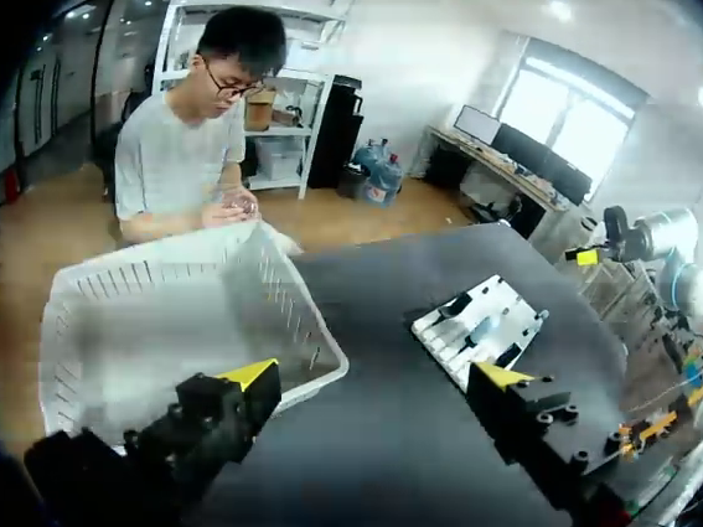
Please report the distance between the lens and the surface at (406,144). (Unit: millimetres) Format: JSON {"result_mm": 2690}
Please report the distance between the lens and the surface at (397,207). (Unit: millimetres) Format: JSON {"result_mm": 2334}
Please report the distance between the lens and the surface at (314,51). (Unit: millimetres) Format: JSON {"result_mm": 1272}
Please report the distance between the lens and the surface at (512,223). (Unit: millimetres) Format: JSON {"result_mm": 2053}
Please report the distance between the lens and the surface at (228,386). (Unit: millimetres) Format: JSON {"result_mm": 75}
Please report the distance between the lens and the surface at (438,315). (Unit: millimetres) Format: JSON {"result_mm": 389}
